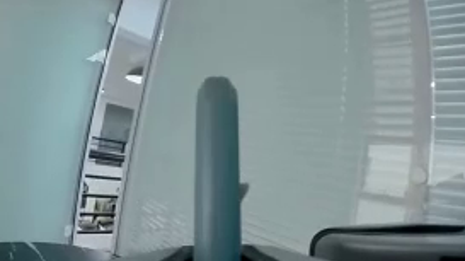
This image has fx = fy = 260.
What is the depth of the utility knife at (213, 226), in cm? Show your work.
Physical span ≈ 1.8 cm
Opposite edges: (195, 226), (241, 227)
Span in the image = √((241 − 195)² + (227 − 226)²) = 46 px
Depth = focal length × physical span / span in the image = 260 × 1.8 / 46 = 10.2 cm
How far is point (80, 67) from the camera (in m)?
1.951
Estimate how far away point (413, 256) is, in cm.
7.9
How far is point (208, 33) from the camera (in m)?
1.001
